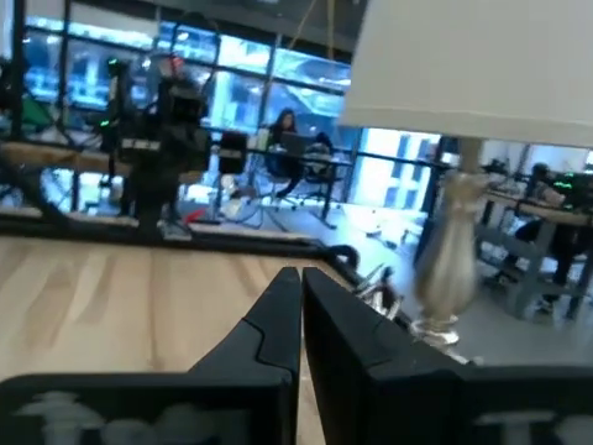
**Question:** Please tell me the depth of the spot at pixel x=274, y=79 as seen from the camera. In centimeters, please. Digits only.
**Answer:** 441.0

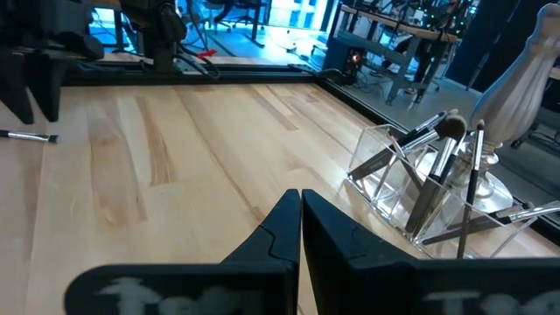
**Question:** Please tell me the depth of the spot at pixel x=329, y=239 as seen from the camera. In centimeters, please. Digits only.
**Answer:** 7.0

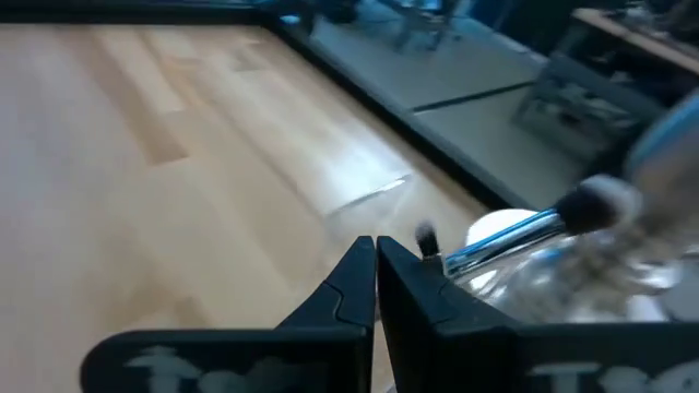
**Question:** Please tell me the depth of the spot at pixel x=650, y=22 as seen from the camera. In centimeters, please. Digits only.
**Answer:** 222.7

